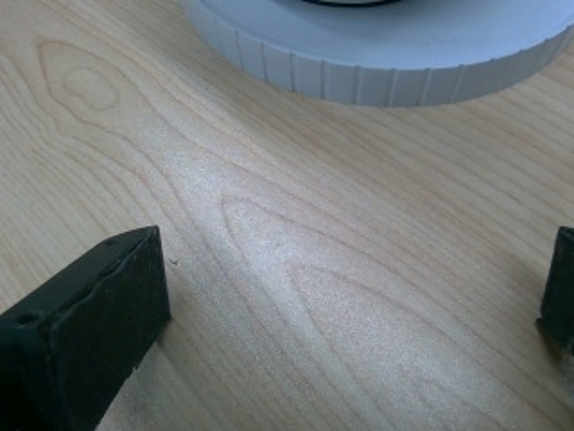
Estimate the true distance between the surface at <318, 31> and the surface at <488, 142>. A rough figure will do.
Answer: Roughly 6 cm in a straight line.
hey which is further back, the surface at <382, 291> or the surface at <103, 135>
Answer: The surface at <103, 135> is further.
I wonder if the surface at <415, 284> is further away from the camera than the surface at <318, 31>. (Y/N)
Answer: N
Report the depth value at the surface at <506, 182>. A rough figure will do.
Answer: Its depth is about 11 cm.
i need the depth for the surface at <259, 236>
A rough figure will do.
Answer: Approximately 11 cm.
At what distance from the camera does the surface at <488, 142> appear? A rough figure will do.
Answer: Depth: 11 cm.
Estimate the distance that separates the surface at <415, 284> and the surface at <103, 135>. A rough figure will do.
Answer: Roughly 10 cm.
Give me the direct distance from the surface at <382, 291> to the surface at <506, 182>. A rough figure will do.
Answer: Approximately 5 cm.
